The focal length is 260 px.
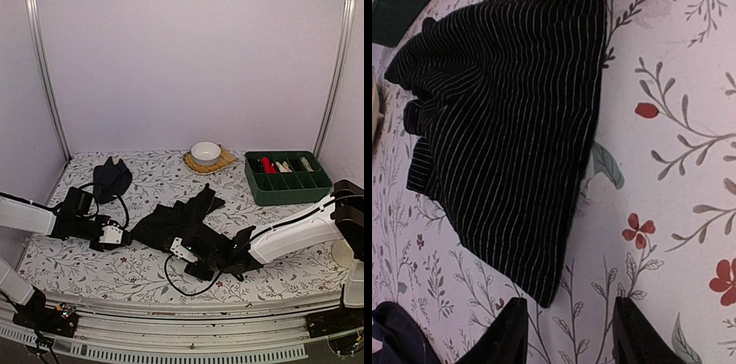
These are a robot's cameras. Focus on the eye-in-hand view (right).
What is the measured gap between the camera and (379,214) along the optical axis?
1.045 ft

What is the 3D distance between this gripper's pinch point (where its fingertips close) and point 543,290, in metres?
0.034

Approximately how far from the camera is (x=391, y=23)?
1.115ft

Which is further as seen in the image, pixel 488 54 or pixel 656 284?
pixel 488 54

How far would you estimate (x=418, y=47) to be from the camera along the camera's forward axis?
0.194 meters

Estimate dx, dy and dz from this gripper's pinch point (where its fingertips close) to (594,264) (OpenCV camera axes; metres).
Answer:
(0.012, -0.011, 0.024)

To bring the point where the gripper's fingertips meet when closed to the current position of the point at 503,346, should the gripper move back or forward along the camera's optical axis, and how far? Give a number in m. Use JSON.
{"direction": "back", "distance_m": 0.032}

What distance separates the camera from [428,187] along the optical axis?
19.8 cm

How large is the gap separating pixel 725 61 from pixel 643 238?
3.42 inches

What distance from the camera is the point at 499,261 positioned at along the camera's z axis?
0.147m

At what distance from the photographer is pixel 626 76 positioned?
0.116 m

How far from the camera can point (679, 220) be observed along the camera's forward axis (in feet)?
0.316

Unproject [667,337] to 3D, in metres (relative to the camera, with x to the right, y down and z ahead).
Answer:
(0.049, 0.069, 0.092)

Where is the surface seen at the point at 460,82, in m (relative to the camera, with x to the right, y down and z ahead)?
(-0.069, -0.072, 0.171)

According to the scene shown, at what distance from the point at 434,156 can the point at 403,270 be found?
179 mm

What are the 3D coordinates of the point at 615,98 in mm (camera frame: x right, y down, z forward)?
(30, -41, 119)

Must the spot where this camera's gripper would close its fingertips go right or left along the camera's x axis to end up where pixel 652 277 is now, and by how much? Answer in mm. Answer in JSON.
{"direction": "right", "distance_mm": 36}

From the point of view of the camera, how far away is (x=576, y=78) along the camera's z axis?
0.124 m

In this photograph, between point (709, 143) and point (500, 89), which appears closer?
point (709, 143)

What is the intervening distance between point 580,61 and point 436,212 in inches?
6.69

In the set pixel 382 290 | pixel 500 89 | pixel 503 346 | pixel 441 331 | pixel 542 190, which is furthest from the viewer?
pixel 382 290

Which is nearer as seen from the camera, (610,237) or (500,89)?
(610,237)

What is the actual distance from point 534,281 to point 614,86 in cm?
10.9

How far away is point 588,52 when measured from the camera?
0.393ft

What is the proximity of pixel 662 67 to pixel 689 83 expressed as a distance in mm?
16

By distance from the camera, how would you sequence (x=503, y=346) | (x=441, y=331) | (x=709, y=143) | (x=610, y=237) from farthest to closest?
1. (x=441, y=331)
2. (x=610, y=237)
3. (x=709, y=143)
4. (x=503, y=346)

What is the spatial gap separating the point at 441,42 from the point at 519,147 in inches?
4.96
